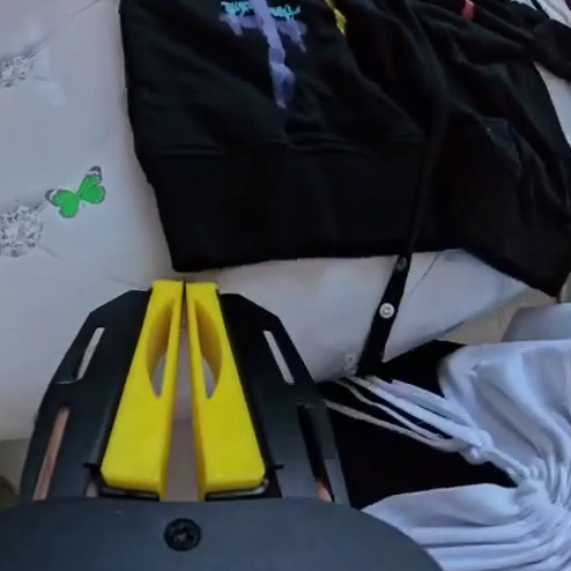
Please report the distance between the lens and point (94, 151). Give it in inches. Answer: 8.1 inches
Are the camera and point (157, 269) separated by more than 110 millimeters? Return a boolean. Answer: true
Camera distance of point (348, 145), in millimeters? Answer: 259 millimeters
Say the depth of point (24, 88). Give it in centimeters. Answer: 18.8 centimeters
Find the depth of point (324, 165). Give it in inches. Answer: 9.9 inches
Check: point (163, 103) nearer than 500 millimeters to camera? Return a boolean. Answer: true
